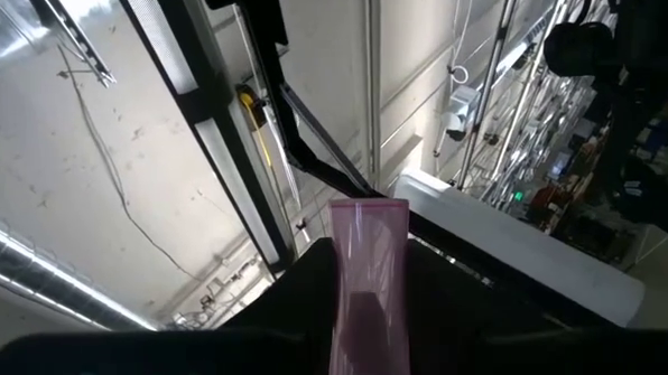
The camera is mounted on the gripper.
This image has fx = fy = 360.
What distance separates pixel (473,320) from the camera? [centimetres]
6.1cm
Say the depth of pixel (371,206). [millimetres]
93mm
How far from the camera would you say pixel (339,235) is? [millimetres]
94mm
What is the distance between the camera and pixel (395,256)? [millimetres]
94mm
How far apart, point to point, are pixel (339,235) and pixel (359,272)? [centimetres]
1.1cm
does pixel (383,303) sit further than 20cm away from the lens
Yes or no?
No
